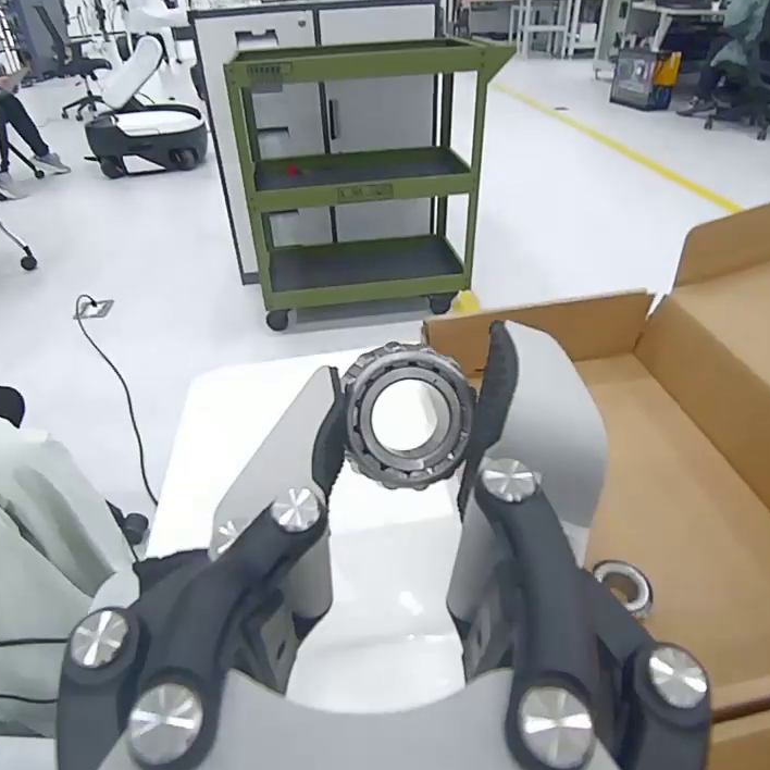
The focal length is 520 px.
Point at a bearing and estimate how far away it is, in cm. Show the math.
Position in the image: (401, 467)
Edges: (405, 487), (410, 344)
Apparent span = √((410 − 405)² + (487 − 344)²) = 143 px
True span ≈ 3.3 cm
Distance = focal length × true span / apparent span = 520 × 3.3 / 143 = 12.0 cm
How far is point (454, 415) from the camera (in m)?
0.122
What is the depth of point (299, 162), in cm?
157.8
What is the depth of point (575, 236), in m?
1.961
